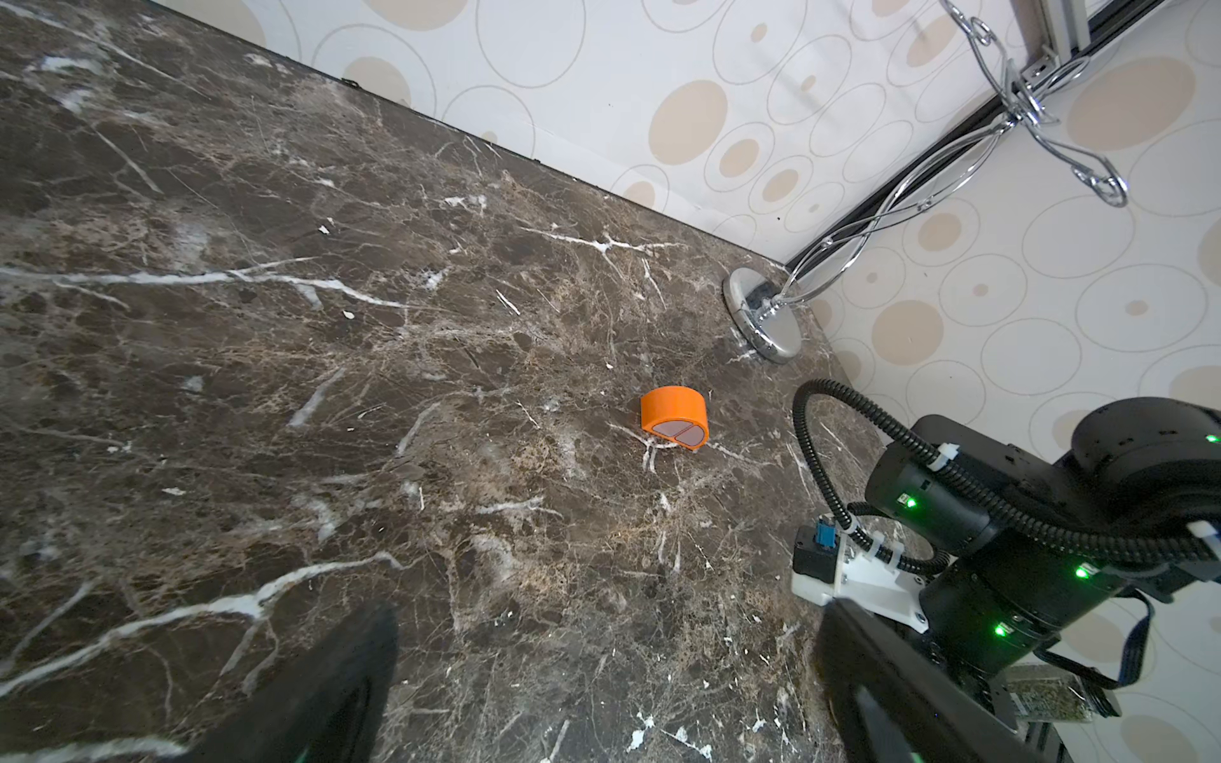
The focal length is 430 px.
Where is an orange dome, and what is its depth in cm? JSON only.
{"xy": [673, 418], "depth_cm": 36.5}
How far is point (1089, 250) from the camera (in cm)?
57.6
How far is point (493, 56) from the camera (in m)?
0.413
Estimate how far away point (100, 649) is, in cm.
15.6
